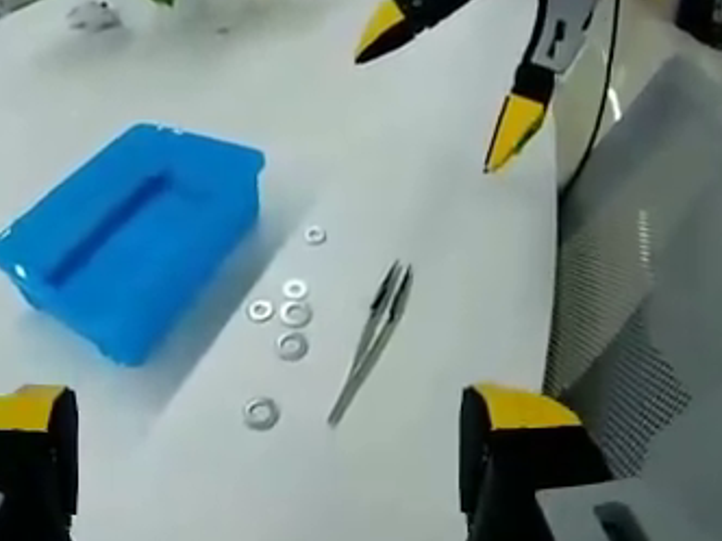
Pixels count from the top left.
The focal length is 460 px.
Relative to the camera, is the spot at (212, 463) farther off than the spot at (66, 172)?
No
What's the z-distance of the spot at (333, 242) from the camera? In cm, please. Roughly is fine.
Around 33 centimeters.
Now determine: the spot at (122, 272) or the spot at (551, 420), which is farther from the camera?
I think the spot at (122, 272).
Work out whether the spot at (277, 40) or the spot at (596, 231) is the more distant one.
My answer is the spot at (277, 40).
